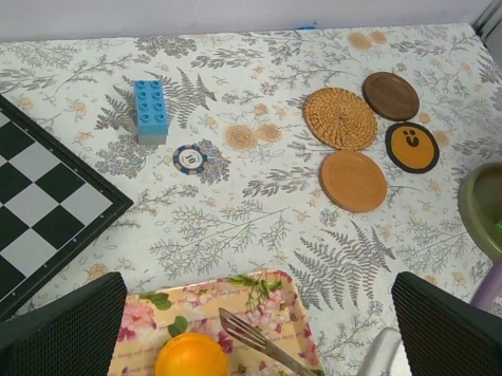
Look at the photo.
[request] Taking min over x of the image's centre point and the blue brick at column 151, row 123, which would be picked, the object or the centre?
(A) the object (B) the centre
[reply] A
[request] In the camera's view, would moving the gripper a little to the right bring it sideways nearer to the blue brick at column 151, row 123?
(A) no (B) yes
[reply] A
